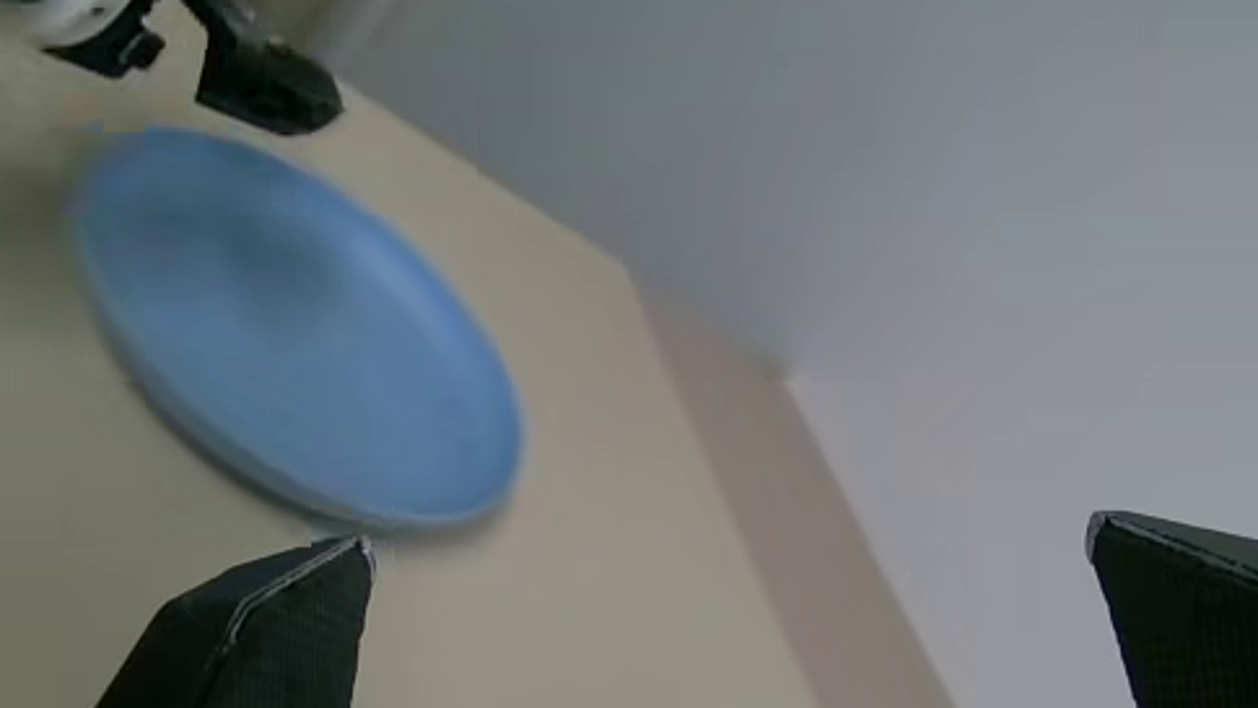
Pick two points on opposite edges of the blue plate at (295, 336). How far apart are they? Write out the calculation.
Physical span ≈ 18.9 cm
Edge pixels: (82, 187), (509, 486)
Apparent span = sqrt((509 - 82)^2 + (486 - 187)^2) = 521 px
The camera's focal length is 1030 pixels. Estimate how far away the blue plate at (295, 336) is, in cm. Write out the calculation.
Depth = focal length * physical span / apparent span = 1030 * 18.9 / 521 = 37.4 cm
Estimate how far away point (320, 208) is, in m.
0.458
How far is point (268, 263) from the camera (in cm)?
41.3
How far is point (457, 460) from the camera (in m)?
0.420
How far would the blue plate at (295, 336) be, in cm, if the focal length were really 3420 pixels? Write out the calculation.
Depth = focal length * physical span / apparent span = 3420 * 18.9 / 521 = 124.1 cm
